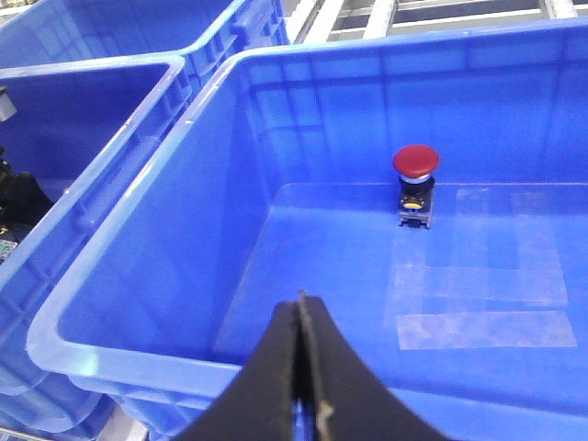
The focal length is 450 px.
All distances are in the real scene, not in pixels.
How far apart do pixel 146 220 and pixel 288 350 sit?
0.778ft

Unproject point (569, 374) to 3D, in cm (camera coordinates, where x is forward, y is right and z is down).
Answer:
(31.8, 19.4, 11.5)

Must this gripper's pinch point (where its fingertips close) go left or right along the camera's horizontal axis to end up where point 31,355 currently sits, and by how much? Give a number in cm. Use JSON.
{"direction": "left", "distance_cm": 12.7}

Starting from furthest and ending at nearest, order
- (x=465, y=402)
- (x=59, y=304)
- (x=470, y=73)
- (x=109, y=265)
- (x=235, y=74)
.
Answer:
(x=235, y=74) → (x=470, y=73) → (x=109, y=265) → (x=59, y=304) → (x=465, y=402)

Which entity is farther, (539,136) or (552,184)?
(552,184)

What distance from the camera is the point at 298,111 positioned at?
45.3cm

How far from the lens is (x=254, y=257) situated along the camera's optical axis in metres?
0.456

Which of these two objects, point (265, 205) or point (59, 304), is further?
point (265, 205)

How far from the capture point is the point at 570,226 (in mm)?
401

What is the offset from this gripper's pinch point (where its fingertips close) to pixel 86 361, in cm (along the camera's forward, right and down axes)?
(9.6, -9.8, 3.9)

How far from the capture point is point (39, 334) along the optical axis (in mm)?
228

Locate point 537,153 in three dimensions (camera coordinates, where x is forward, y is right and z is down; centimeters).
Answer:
(41.9, 22.6, -5.2)

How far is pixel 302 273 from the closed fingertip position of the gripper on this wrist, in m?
0.315

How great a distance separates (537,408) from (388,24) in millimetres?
729

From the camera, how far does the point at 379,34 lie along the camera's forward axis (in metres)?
0.813

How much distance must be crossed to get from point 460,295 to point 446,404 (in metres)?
0.232

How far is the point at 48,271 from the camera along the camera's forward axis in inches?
11.91

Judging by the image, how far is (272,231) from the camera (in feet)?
1.562

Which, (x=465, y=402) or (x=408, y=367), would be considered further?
(x=408, y=367)

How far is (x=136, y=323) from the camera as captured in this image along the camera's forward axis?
0.295 metres

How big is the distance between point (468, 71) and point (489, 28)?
3.5cm

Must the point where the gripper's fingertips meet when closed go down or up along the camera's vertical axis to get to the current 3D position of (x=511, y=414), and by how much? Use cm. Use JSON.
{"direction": "down", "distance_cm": 3.8}

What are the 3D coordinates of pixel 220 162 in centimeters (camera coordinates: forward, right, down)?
(39.8, -6.2, -4.2)

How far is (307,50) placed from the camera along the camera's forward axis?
407 mm

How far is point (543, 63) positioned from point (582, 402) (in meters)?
0.252

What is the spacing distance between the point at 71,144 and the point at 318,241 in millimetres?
353

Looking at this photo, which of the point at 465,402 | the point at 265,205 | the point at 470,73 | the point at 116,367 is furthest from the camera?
the point at 265,205
